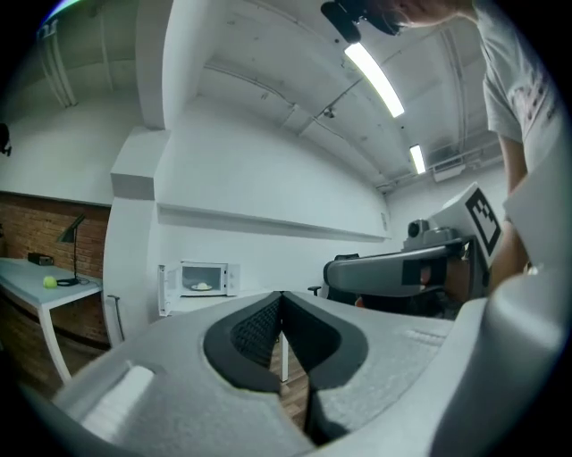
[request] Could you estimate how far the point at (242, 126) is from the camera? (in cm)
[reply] That's 154.6 centimeters.
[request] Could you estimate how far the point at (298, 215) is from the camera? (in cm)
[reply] That's 170.5 centimeters.
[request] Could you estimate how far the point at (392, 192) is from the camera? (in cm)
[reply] That's 396.8 centimeters.
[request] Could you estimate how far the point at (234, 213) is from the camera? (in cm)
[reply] That's 128.6 centimeters.
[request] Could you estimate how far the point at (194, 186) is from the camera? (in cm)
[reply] That's 110.7 centimeters.
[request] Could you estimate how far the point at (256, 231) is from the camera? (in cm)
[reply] That's 153.4 centimeters.
